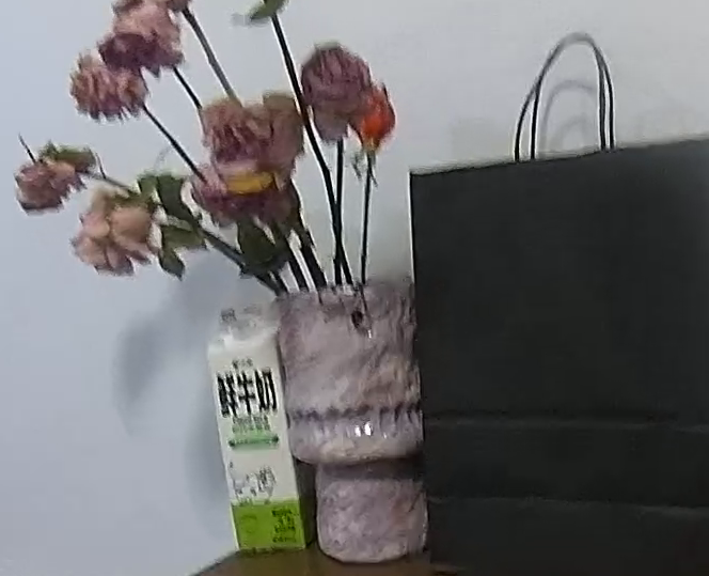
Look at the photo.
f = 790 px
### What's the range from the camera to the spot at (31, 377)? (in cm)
About 107.4 centimeters.

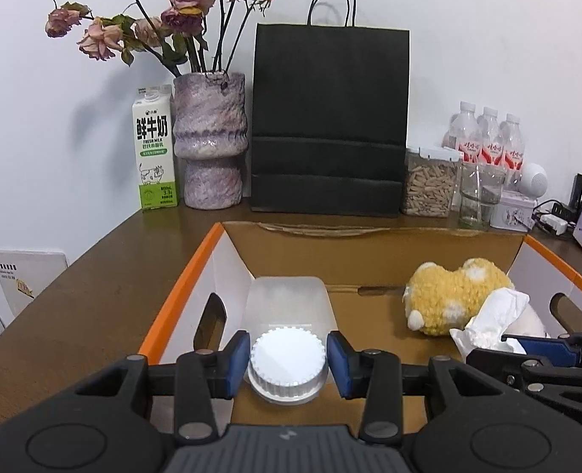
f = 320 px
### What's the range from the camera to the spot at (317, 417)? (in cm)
About 17.6 centimeters.

